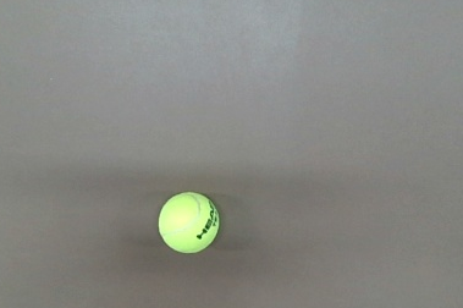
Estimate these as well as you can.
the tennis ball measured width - 62 millimetres
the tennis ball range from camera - 486 millimetres
